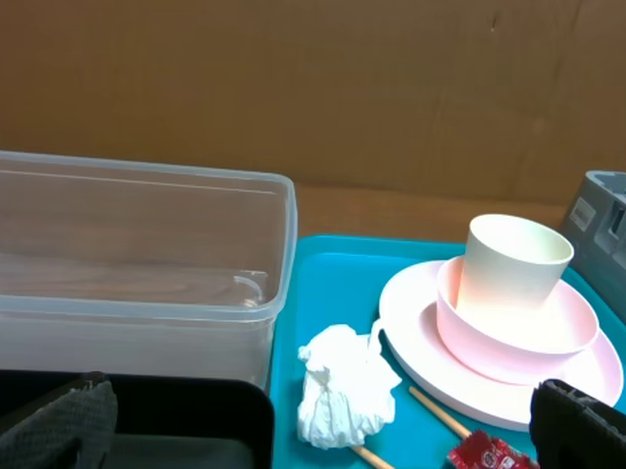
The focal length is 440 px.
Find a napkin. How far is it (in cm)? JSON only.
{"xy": [345, 389], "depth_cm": 24.6}
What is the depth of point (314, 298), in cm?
39.1
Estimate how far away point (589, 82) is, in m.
0.55
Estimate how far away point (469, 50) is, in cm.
52.8
